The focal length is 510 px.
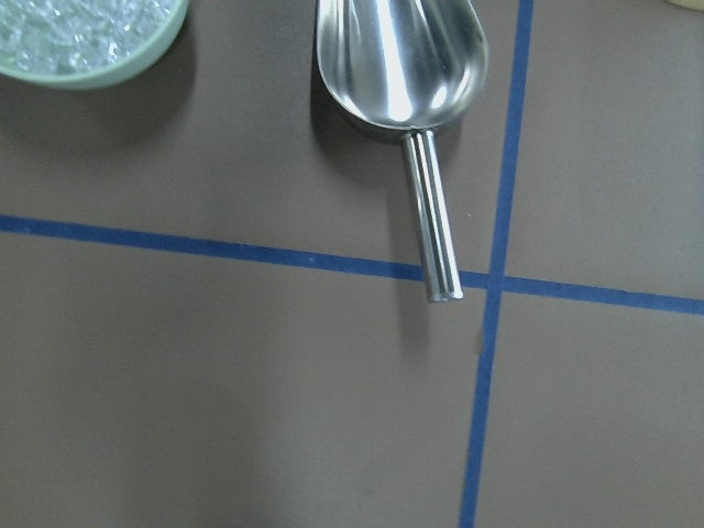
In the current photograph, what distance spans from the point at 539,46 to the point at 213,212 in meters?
0.236

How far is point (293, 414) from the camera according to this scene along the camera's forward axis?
0.310 m

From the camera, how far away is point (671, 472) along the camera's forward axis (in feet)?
1.071

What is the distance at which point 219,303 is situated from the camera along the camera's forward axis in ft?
1.015

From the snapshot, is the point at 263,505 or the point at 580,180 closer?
the point at 263,505

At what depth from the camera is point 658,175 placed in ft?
1.098

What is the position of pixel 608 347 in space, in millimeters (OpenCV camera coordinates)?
(164, 55, 327)

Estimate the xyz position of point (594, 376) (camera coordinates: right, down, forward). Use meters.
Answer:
(0.154, 0.073, 0.325)

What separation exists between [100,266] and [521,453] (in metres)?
0.283

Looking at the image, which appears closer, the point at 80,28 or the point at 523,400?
the point at 80,28

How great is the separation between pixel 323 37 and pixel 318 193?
0.089 m

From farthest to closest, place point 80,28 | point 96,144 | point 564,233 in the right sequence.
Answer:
point 564,233, point 96,144, point 80,28

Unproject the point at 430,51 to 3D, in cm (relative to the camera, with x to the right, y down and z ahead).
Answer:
(4.5, -12.2, 29.4)

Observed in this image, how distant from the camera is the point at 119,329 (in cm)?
30.4

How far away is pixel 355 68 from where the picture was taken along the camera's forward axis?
0.294 m

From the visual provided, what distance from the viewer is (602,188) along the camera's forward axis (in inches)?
13.04

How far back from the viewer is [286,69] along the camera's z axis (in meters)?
0.319

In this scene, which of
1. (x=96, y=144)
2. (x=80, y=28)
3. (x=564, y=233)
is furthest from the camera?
(x=564, y=233)

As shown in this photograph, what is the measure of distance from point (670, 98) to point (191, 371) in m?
0.356

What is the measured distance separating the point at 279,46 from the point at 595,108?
208mm

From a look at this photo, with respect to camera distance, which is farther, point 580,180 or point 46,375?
point 580,180

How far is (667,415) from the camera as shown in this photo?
0.328m

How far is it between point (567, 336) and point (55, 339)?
1.031ft
